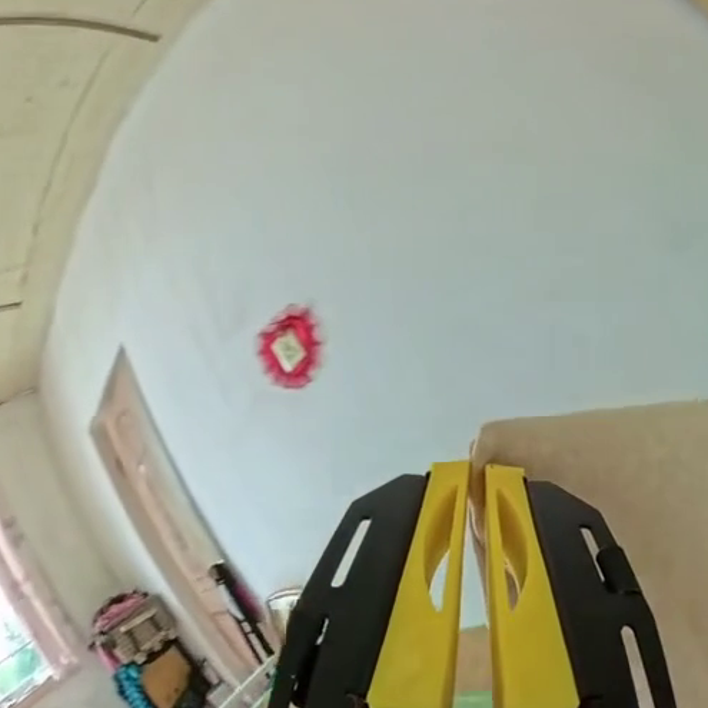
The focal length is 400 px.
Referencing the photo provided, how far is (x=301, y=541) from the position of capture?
1293 millimetres

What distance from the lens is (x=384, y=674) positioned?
0.05m

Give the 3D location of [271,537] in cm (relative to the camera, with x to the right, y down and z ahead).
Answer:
(-33.8, 65.0, 140.2)

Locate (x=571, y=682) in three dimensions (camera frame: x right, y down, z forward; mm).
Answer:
(33, 52, 42)

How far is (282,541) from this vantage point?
1363mm

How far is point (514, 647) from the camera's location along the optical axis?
52 mm

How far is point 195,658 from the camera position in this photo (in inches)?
83.27

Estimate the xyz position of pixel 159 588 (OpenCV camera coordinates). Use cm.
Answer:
(-132.5, 132.9, 216.1)

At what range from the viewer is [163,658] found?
6.513 feet

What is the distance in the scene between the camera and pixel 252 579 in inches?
62.41

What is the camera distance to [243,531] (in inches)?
59.65

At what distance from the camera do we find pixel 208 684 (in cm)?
200.3
